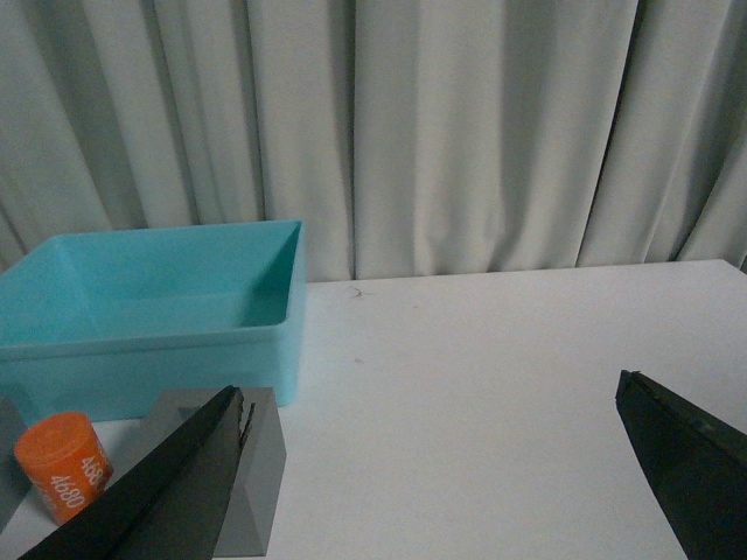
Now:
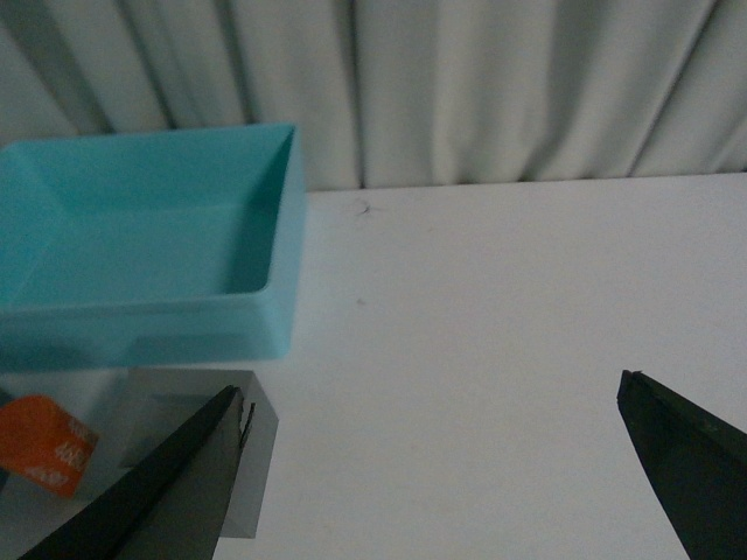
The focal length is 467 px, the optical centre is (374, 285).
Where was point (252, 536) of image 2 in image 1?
[263, 554]
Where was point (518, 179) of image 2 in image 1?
[486, 270]
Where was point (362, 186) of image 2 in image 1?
[354, 277]
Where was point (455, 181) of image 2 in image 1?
[433, 272]
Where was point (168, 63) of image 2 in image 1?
[203, 171]
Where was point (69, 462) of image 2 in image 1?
[90, 480]
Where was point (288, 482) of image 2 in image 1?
[297, 507]
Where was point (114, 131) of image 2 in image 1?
[146, 227]
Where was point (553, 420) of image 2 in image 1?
[539, 445]
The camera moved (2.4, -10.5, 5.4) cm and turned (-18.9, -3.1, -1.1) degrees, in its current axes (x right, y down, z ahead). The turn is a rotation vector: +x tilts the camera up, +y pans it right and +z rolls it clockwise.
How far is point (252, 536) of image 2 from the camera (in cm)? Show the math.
In image 1: (263, 554)
Lens distortion: small
With the camera's turn undone = (263, 554) rotated by (18.9, 3.1, 1.1) degrees = (298, 373)
Parallax in y = 373 - 536 = -163 px
Pixels from centre = 373 - 285 = 88 px
Depth = (focal length * move down - pixels from centre * move ahead) / parallax = (467 * (-10.5) - 88 * 5.4) / (-163) = (-4903.5 - 475.2) / (-163) = -5378.7 / (-163) = 33.0 cm
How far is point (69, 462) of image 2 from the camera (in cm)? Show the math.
In image 1: (90, 480)
Lens distortion: small
With the camera's turn undone = (90, 480) rotated by (18.9, 3.1, 1.1) degrees = (141, 308)
Parallax in y = 308 - 462 = -154 px
Pixels from centre = 308 - 285 = 23 px
Depth = (focal length * move down - pixels from centre * move ahead) / parallax = (467 * (-10.5) - 23 * 5.4) / (-154) = (-4903.5 - 124.2) / (-154) = -5027.7 / (-154) = 32.6 cm
